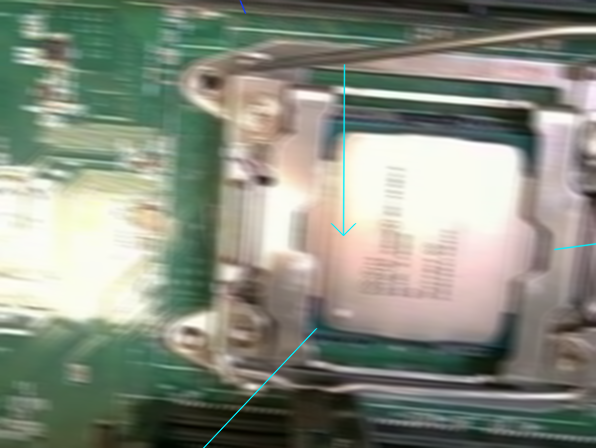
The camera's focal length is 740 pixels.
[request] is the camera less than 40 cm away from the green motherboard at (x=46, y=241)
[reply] yes
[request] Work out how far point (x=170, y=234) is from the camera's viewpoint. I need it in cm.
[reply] 16.1
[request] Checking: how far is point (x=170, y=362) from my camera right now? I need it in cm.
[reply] 16.7
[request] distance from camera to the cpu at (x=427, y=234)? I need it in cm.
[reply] 15.2
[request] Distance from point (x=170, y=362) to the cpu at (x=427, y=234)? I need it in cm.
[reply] 6.4
